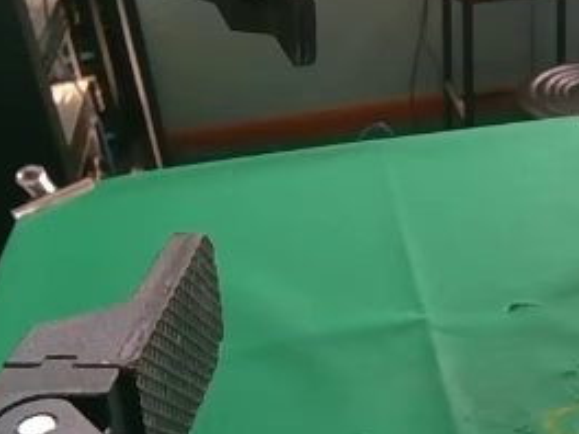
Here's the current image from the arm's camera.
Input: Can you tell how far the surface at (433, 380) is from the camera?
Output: Around 64.5 cm
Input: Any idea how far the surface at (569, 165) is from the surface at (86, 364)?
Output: Around 78.1 cm
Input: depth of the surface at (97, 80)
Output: Around 244.4 cm
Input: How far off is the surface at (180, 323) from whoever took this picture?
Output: Around 13.8 cm
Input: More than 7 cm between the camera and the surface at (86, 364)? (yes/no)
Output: Yes
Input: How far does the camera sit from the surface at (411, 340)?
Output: Around 68.2 cm
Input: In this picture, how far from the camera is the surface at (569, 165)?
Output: Around 84.7 cm
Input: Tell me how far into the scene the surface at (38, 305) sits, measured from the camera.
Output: Around 78.5 cm
